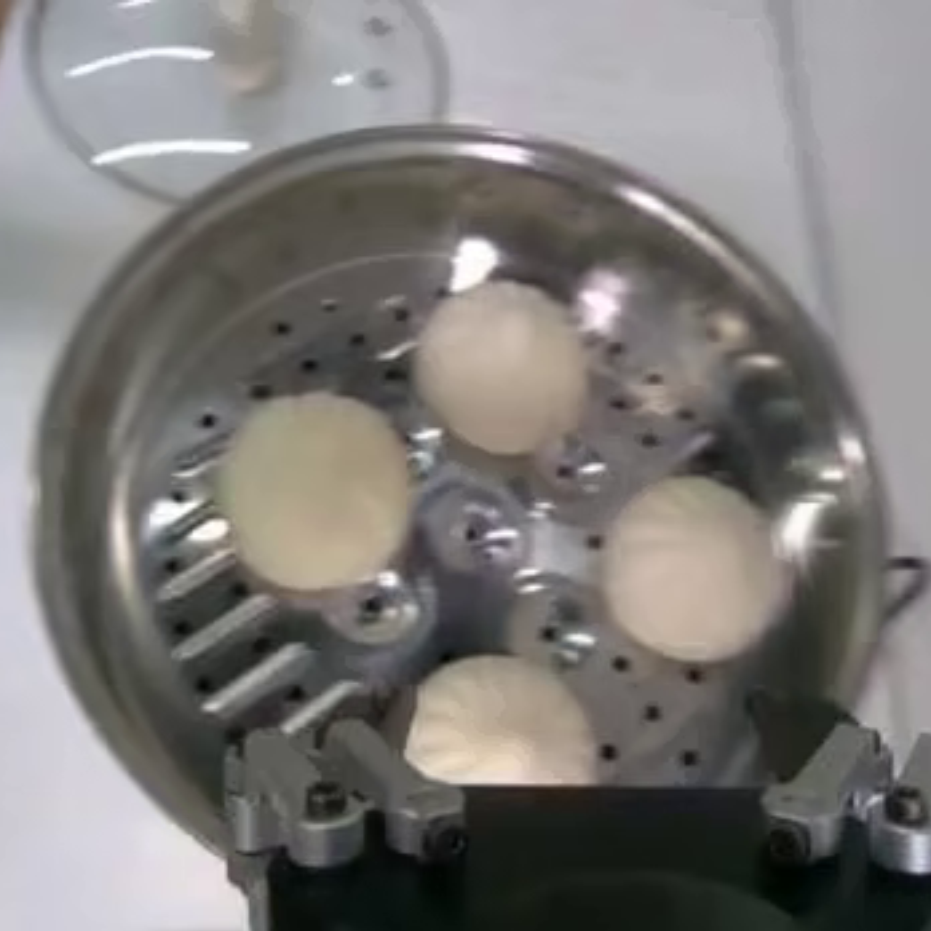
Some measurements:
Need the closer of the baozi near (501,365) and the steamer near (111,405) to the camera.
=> the steamer
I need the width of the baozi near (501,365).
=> 7.5 cm
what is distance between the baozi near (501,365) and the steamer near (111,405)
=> 14.9 cm
